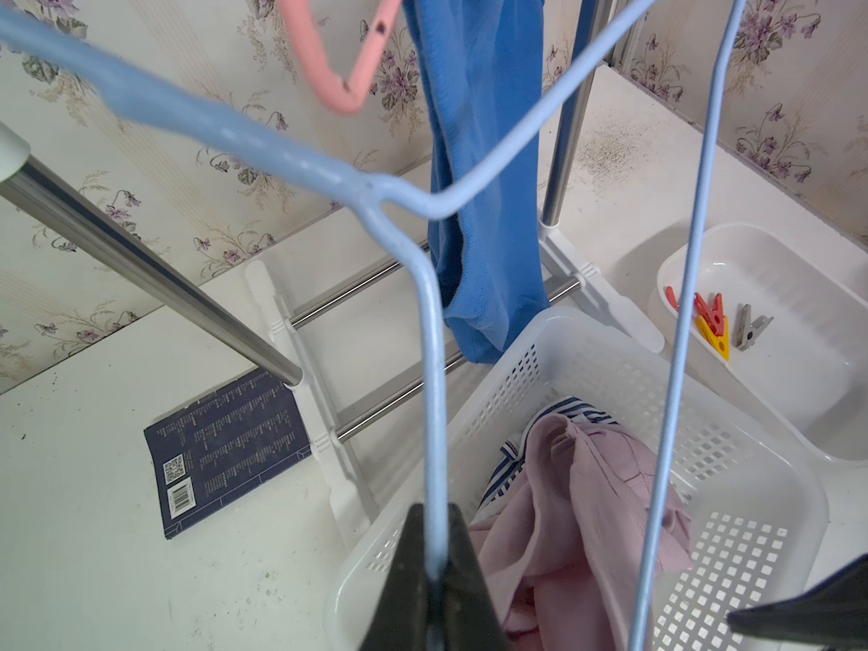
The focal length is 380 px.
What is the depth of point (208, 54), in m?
0.426
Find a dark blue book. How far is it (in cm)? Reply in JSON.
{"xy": [234, 438], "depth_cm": 46.6}
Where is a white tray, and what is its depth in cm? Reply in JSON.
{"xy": [833, 378], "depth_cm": 42.1}
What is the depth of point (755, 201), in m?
0.531
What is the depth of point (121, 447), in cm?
48.9
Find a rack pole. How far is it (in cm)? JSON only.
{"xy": [35, 189], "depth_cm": 18.1}
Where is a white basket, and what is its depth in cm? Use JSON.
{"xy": [751, 490], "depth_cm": 33.2}
